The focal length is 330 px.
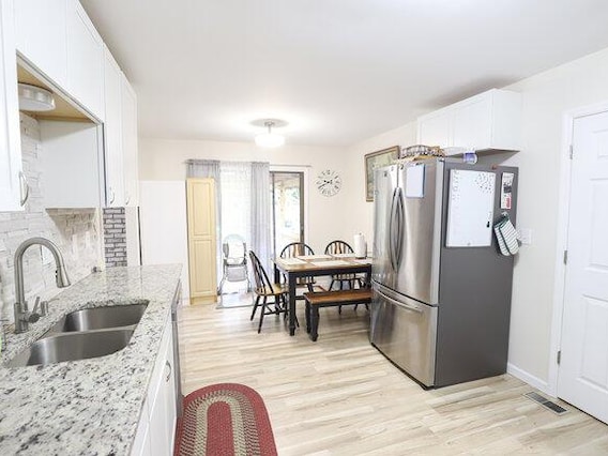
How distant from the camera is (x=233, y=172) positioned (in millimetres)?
5176

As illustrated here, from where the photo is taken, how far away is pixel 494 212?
2.60 m

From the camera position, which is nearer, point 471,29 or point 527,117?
point 471,29

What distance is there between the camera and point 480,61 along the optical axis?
229 cm

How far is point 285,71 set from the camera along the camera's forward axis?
244 centimetres

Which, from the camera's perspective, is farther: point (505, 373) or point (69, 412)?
point (505, 373)

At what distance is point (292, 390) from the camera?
2536mm

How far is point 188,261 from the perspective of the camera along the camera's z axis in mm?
4644

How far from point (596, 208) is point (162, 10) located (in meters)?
2.90

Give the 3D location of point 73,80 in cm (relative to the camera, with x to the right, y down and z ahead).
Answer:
(-97, -62, 137)

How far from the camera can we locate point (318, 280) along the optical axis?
507cm

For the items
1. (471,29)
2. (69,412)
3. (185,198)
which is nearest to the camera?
(69,412)

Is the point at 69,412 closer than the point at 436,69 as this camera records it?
Yes

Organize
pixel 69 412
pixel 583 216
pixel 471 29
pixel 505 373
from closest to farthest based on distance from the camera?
1. pixel 69 412
2. pixel 471 29
3. pixel 583 216
4. pixel 505 373

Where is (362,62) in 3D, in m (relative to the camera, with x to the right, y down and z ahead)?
(0.41, -1.17, 2.30)

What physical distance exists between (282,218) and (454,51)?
4.03 meters

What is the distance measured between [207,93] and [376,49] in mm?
1566

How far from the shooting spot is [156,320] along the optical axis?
1.50 meters

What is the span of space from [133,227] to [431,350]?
139 inches

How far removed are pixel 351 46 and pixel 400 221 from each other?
1.39m

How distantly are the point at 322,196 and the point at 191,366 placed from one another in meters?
3.59

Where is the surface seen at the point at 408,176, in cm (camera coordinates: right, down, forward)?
(85, -42, 263)

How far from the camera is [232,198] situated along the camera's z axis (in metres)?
5.22
